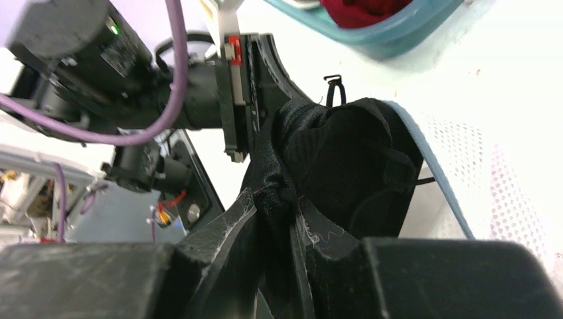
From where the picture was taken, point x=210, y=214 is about 19 in away.
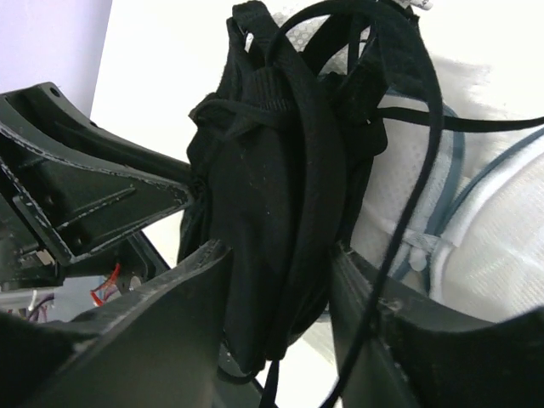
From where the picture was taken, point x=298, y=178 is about 5 in away.
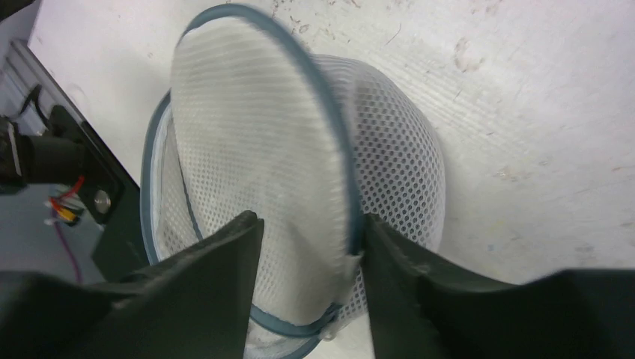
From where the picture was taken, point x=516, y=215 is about 8 in away.
